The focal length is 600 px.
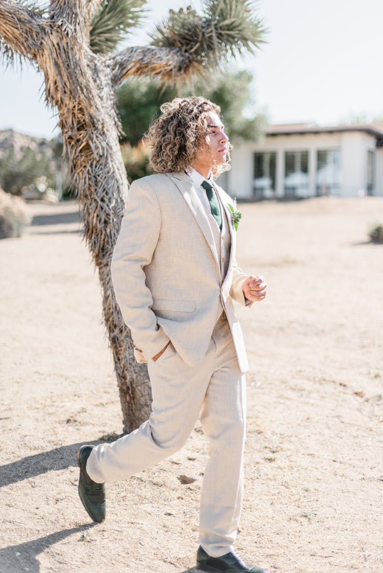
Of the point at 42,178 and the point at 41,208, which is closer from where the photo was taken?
the point at 41,208

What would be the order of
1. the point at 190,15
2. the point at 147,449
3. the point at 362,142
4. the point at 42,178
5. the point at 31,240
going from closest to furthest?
the point at 147,449, the point at 190,15, the point at 31,240, the point at 362,142, the point at 42,178

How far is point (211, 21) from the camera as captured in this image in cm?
526

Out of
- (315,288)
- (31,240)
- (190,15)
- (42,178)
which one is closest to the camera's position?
(190,15)

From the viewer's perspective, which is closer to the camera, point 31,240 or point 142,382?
point 142,382

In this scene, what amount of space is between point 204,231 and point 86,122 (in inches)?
69.7

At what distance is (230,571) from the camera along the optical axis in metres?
2.81

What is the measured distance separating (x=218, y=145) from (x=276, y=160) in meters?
30.2

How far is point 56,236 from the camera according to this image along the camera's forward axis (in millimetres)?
19516

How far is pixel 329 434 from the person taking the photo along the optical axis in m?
4.85

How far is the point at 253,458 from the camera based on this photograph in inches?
174

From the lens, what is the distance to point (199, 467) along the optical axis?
4234mm

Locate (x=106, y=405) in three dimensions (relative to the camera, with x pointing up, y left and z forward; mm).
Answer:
(-1090, 772, 5500)

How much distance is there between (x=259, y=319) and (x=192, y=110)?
6.36m

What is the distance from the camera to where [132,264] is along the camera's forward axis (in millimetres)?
2779

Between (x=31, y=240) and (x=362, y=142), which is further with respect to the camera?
(x=362, y=142)

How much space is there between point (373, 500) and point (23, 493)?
2191 mm

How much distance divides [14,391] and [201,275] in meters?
3.49

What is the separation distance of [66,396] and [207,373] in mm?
3104

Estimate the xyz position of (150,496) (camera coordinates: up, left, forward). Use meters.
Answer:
(-1.33, 0.26, 3.79)

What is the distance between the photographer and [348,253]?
1433 centimetres

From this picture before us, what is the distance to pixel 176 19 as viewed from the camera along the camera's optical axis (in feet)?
17.2

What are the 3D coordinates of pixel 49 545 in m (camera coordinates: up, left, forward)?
(-1.37, 0.75, 3.19)
